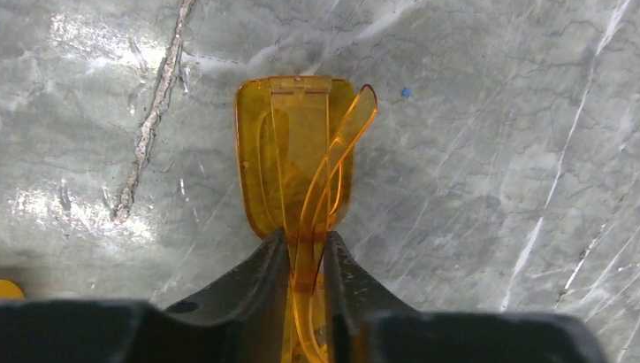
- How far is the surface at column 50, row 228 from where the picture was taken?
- 138 mm.
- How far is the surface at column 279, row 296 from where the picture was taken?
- 103 mm.
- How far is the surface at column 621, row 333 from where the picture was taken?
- 231 mm.
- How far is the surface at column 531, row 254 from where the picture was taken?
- 194 mm.
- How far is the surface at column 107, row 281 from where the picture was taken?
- 148 mm.
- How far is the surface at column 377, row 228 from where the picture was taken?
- 169 mm.
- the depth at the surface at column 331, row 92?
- 142 mm.
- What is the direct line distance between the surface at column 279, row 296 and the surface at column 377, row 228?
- 75 mm.
